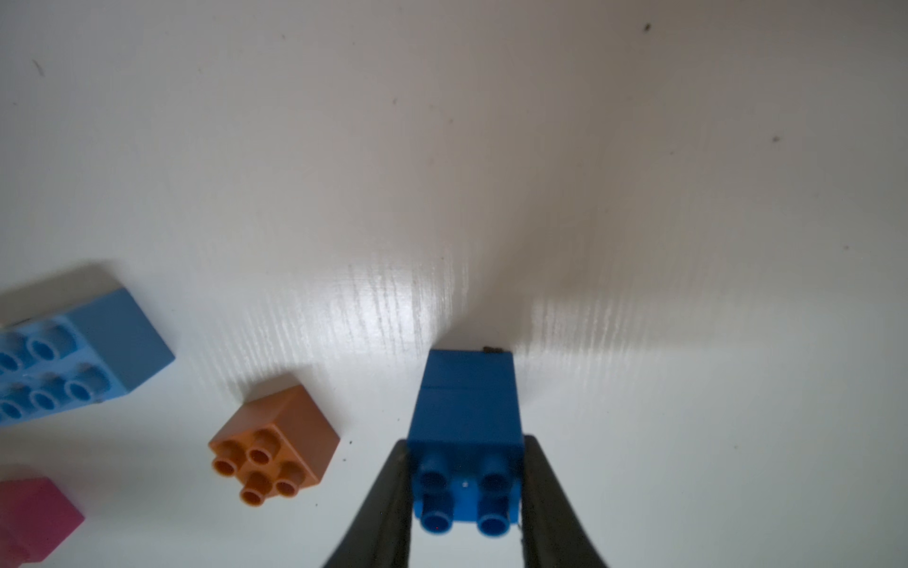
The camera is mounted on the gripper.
When swapping the orange brick @ [275, 442] and the blue block @ [465, 439], which object travels toward the right of the frame: the blue block @ [465, 439] or the orange brick @ [275, 442]?
(A) the blue block
(B) the orange brick
B
With zero at the image's left edge, would a horizontal ruler reading at the orange brick @ [275, 442] exceed one at the blue block @ [465, 439]?
(A) no
(B) yes
A
